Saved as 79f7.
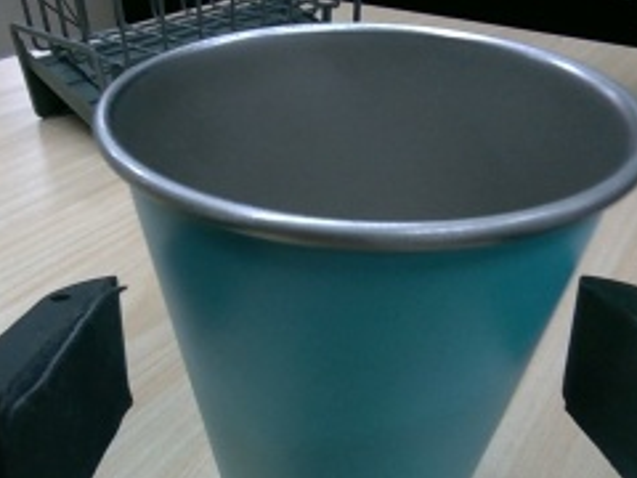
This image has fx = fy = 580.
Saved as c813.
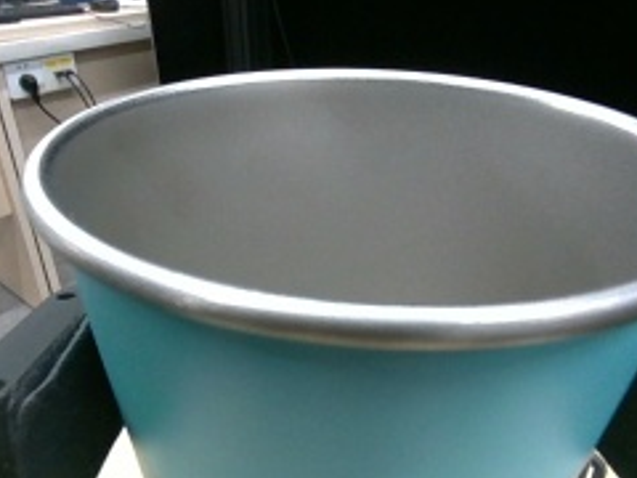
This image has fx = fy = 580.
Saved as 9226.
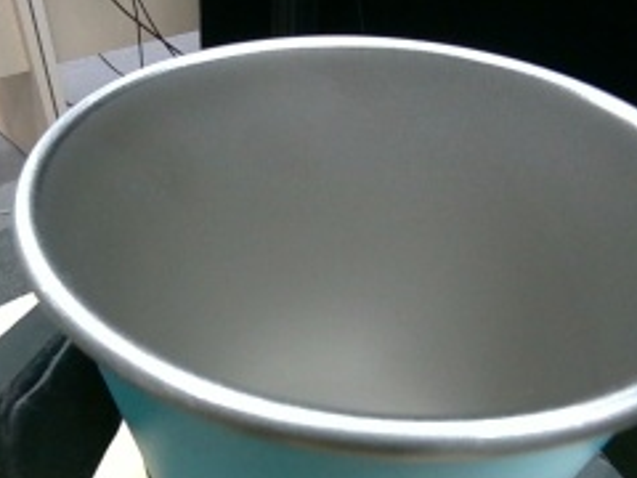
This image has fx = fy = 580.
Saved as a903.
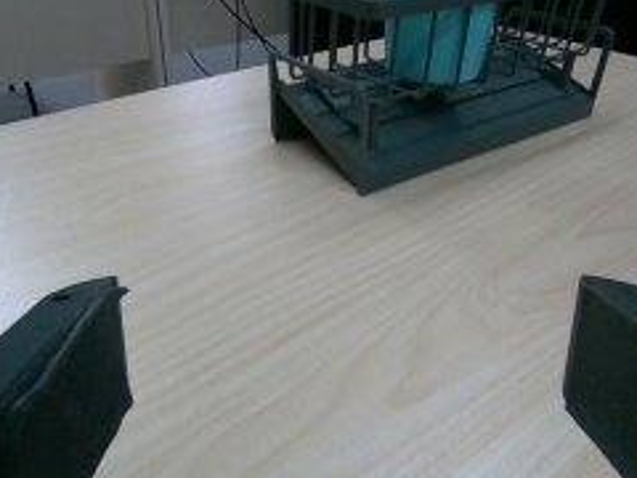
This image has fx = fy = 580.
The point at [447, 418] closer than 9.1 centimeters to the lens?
Nope

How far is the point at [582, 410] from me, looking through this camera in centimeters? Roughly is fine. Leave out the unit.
9

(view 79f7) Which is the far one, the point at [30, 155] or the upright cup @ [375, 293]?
point at [30, 155]

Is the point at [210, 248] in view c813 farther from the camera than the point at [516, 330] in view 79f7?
Yep

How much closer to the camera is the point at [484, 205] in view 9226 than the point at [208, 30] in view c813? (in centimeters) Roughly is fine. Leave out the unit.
117

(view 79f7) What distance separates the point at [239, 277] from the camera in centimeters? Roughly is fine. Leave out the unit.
8

